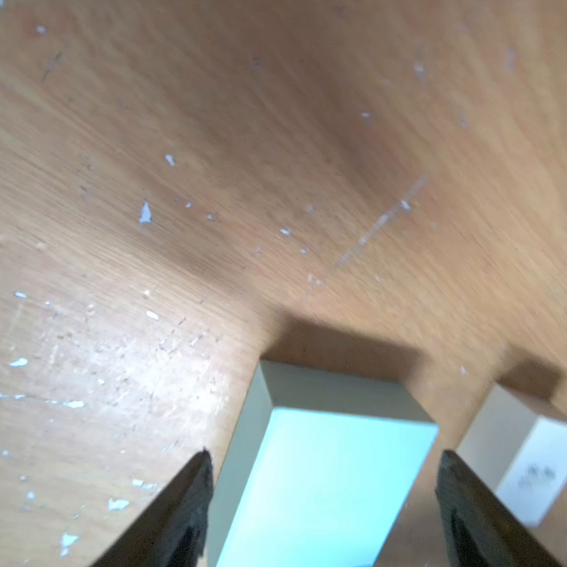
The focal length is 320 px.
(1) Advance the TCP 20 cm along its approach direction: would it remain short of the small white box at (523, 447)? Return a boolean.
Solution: False
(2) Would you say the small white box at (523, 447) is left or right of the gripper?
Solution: Right.
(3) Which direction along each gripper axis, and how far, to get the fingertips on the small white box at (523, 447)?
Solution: Right: 13.3 cm, down: 8.9 cm, forward: 7.3 cm.
